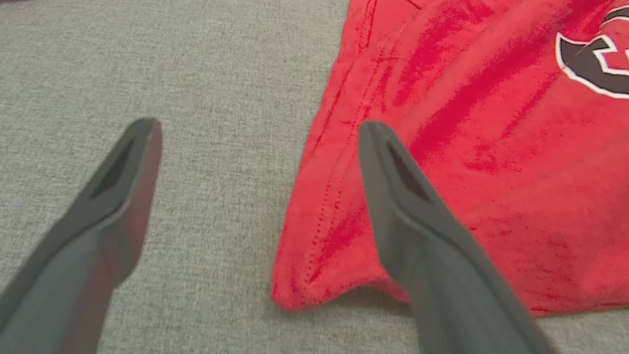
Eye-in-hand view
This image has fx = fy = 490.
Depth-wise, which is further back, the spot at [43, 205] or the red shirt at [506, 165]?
The red shirt at [506, 165]
